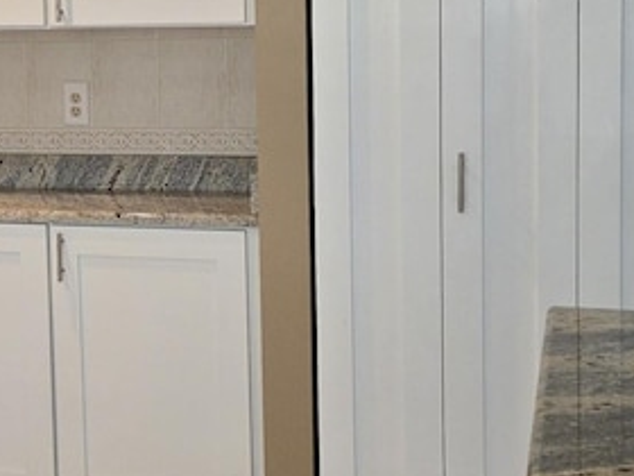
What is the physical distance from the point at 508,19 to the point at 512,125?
0.23 metres

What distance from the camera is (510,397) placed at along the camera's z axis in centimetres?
297

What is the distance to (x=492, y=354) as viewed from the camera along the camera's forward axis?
2965mm

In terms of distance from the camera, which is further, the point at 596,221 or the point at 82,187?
the point at 82,187

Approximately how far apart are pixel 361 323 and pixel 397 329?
0.08 m

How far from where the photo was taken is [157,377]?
320 centimetres

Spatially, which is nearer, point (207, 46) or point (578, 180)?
point (578, 180)

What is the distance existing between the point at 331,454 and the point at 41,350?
776mm

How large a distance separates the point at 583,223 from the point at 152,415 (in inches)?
45.0

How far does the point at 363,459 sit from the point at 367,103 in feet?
2.73

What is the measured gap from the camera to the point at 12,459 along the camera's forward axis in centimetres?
331

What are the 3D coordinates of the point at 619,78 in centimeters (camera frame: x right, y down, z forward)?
(64, -34, 280)

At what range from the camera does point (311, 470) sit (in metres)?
3.12

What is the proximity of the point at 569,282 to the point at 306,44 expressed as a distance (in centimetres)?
78

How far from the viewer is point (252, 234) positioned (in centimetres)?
309

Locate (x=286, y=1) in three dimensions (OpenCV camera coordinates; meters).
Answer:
(-0.07, -0.54, 2.92)

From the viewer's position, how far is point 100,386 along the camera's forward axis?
3228 millimetres

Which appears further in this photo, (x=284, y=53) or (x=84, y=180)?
(x=84, y=180)

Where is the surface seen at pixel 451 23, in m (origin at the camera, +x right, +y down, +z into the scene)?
(0.30, -0.47, 2.85)

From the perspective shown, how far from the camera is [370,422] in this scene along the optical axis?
3.06 meters

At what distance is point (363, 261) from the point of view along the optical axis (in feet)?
9.80
